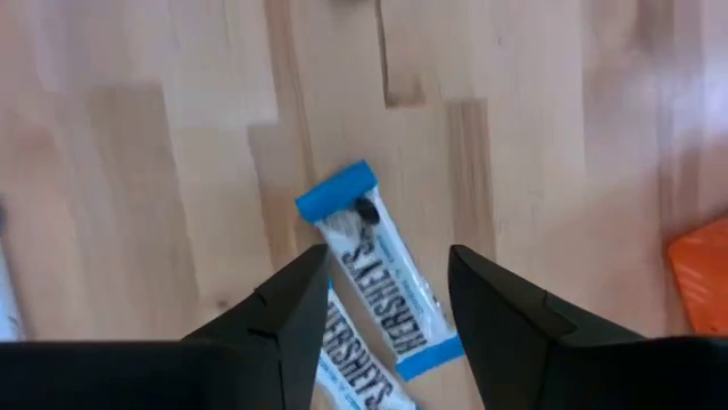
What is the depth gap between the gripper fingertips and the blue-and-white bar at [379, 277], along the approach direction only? 36 mm.
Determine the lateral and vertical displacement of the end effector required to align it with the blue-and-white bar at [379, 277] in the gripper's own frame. 4 mm to the left, 26 mm down.
